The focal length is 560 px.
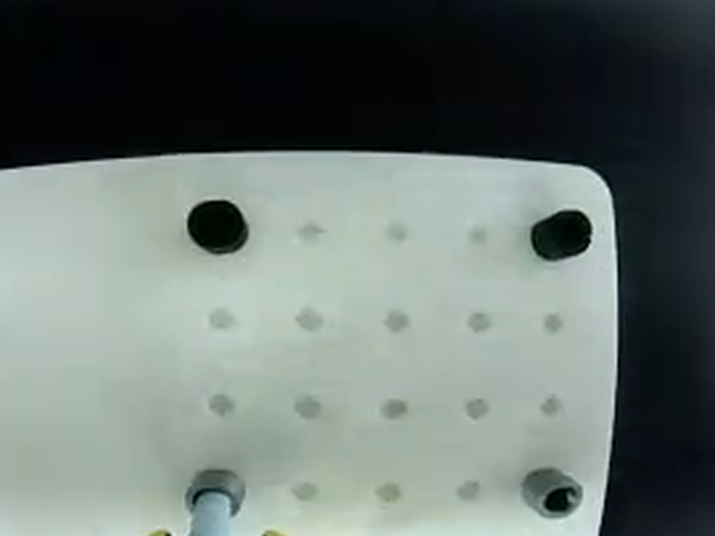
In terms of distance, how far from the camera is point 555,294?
133 millimetres

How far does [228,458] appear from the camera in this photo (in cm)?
12.2

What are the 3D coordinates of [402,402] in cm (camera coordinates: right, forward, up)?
(1.1, 12.7, -3.1)

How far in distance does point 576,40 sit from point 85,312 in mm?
157

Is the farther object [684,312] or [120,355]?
[684,312]

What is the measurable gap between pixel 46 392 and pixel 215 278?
5.1cm

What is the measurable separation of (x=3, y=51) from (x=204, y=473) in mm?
136

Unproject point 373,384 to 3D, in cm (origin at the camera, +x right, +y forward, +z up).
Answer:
(0.4, 12.7, -2.6)

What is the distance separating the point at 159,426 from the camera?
0.12 metres

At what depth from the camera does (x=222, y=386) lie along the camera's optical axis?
123 mm

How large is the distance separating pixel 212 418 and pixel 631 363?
4.41 inches

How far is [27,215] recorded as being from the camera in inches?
4.86

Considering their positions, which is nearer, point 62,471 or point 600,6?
point 62,471

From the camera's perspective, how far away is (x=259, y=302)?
0.415ft

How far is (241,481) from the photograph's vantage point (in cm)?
12.0

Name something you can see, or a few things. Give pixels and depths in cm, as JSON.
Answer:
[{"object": "small grey earbud", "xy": [209, 505], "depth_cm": 10.2}]

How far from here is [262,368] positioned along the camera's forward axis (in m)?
0.12
